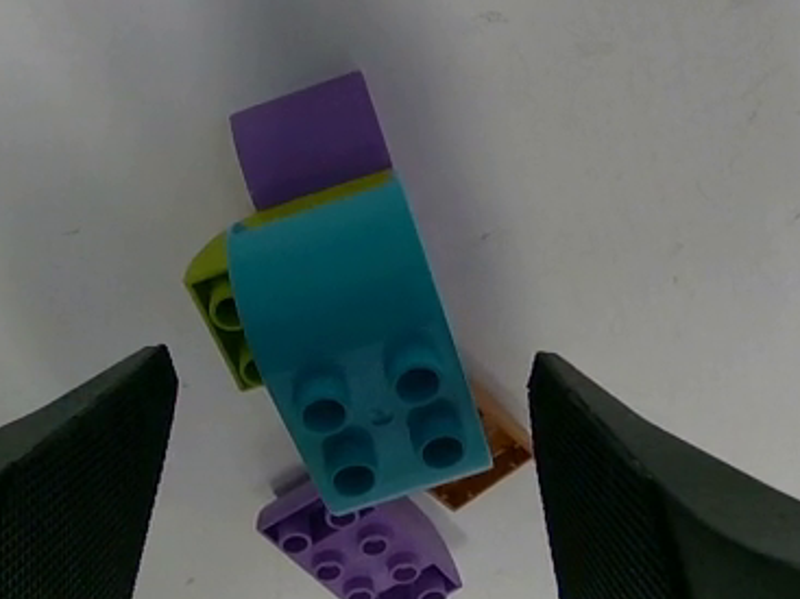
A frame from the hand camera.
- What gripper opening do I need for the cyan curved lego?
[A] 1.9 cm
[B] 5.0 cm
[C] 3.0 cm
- [C]
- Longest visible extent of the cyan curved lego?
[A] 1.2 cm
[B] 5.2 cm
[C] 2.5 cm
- [B]
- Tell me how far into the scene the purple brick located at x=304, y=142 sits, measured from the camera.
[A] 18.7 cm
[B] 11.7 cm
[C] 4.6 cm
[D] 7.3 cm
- [A]
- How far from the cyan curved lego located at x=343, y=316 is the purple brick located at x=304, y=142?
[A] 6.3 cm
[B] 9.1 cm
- [A]
